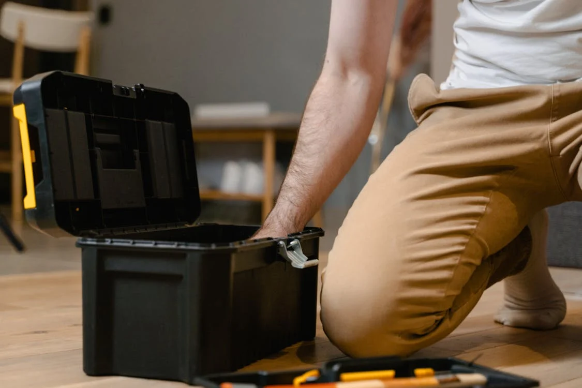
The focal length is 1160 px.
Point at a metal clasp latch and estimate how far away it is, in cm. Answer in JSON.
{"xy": [296, 255], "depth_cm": 157.6}
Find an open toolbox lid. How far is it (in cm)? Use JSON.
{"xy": [104, 157], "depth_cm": 166.0}
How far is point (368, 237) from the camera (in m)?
1.572
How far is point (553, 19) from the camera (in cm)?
164.4
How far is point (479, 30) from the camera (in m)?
1.724
